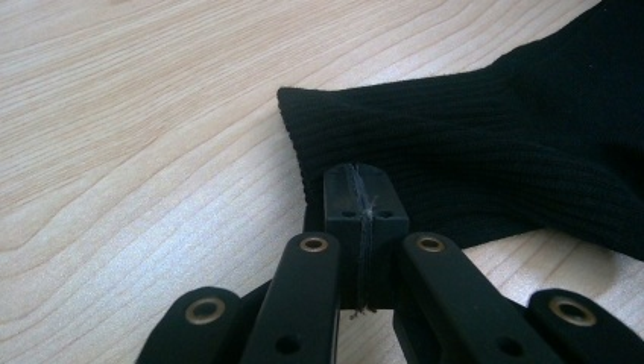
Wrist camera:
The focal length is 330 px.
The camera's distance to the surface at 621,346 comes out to 4.9 cm.
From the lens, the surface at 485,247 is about 10.4 cm away.
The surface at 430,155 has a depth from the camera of 10.4 cm.
